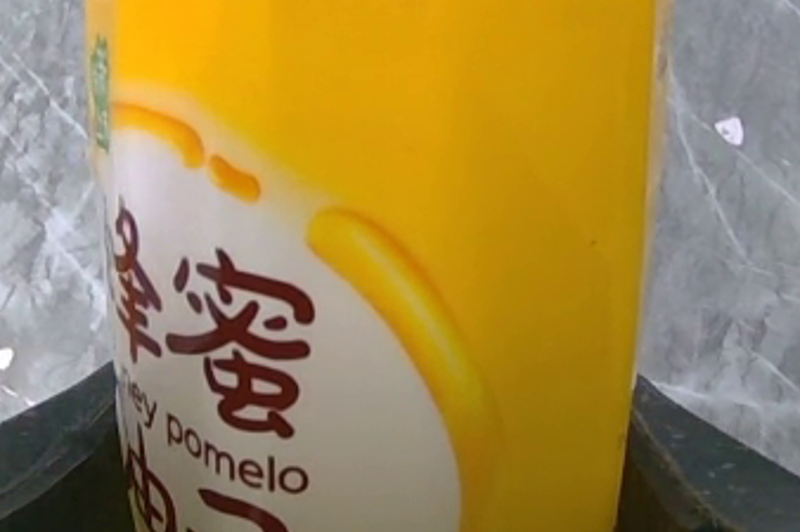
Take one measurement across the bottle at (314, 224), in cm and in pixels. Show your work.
Real size ≈ 4.4 cm
Edges: (110, 224), (644, 224)
Size in the image = 644 − 110 = 534 px
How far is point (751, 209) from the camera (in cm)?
29.0
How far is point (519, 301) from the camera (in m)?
0.070
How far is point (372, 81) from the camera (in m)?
0.061
